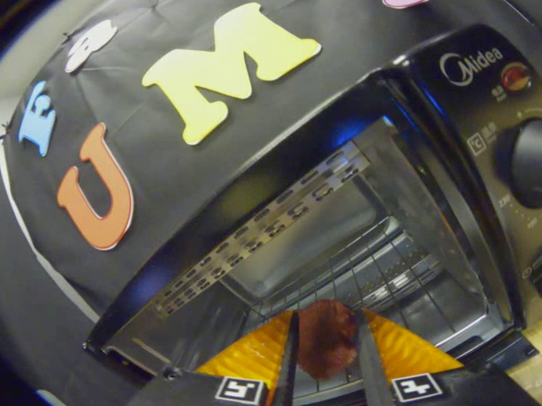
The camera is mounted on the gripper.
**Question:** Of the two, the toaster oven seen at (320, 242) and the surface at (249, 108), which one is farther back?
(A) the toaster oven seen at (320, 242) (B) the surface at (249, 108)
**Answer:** B

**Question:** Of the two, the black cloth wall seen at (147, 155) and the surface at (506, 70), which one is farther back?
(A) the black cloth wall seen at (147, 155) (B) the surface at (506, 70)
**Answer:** A

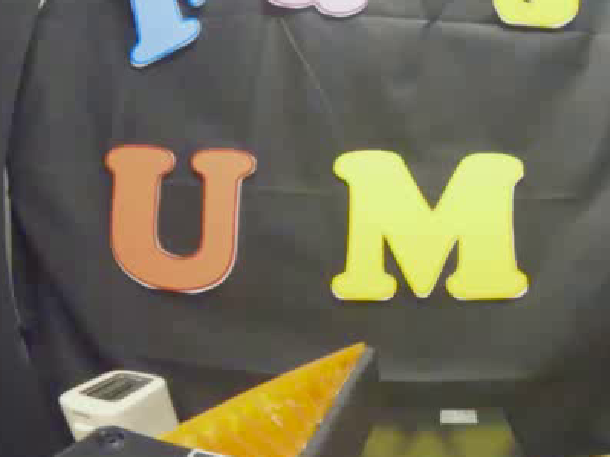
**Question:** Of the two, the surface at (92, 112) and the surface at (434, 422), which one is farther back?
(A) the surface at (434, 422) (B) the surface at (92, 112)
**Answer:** B

